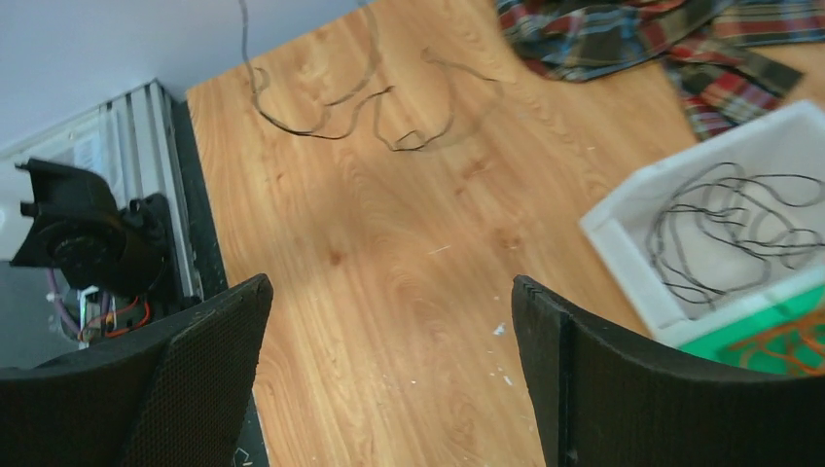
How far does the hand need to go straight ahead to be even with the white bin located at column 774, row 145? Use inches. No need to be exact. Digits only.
7
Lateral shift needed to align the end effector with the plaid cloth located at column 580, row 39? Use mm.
right: 190
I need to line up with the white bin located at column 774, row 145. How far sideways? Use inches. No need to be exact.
right: 12
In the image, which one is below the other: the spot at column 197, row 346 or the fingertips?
the spot at column 197, row 346
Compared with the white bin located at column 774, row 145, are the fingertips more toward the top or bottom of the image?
bottom
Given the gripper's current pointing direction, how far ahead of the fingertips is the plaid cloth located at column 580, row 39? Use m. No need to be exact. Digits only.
0.37
